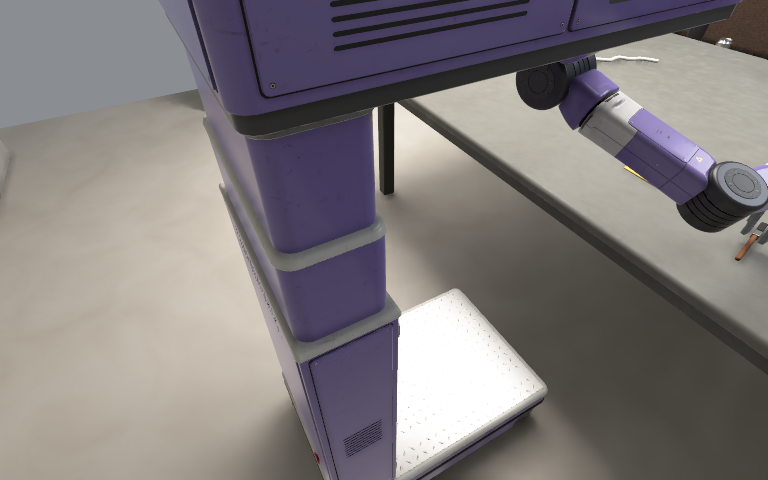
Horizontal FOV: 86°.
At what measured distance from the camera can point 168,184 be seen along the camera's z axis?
8.476 feet

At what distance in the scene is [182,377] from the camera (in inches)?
63.32

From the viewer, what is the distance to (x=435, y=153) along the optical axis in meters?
2.814

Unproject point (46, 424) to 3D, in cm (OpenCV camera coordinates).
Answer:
(-120.9, 66.1, 148.0)

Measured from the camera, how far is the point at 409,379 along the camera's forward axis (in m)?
1.384

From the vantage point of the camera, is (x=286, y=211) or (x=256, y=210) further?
(x=256, y=210)

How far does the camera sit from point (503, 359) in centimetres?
143.5

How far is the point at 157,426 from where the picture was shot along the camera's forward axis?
4.820ft

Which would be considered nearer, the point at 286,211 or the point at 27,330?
the point at 286,211

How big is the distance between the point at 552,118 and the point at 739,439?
4.228 ft

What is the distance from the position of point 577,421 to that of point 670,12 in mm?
1357

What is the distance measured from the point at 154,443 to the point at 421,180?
6.167 feet

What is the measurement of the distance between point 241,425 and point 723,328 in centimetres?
146.3

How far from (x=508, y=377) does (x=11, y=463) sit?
1.690 metres

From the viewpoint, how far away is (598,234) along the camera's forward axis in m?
1.116

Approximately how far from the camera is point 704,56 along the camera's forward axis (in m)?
2.039

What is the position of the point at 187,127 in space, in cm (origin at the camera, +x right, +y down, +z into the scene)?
(-149.4, -85.5, 314.2)

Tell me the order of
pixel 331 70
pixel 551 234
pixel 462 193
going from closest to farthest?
pixel 331 70 → pixel 551 234 → pixel 462 193

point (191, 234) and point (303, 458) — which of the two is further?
point (191, 234)

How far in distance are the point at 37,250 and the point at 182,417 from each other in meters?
1.395

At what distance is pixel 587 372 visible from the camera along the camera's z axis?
5.252ft

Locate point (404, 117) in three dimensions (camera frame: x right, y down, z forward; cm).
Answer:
(16.0, -95.3, 321.6)

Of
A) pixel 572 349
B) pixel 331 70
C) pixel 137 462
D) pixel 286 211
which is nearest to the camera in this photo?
pixel 331 70
